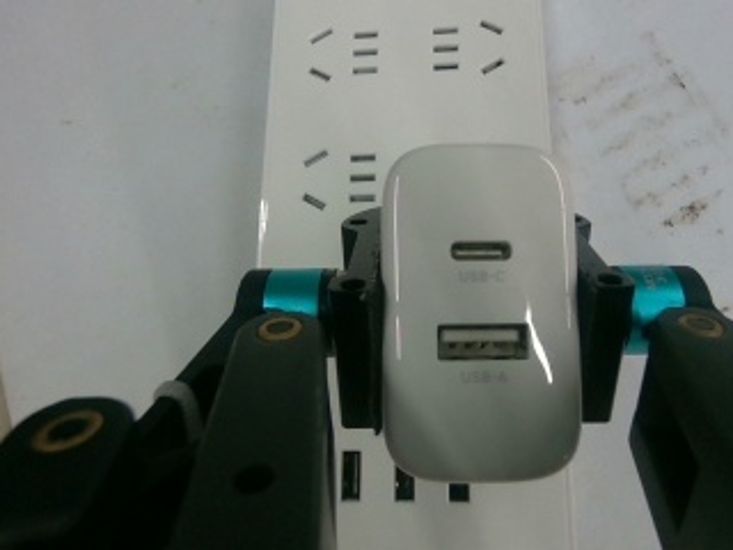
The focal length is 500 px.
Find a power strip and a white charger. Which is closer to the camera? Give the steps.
Power strip: at (402, 74), depth ≈ 15.4 cm
White charger: at (479, 372), depth ≈ 8.6 cm
Comparison: 8.6 < 15.4
Closer to the camera: white charger
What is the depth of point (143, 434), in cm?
6.2
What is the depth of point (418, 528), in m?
0.13
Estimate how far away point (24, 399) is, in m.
0.17
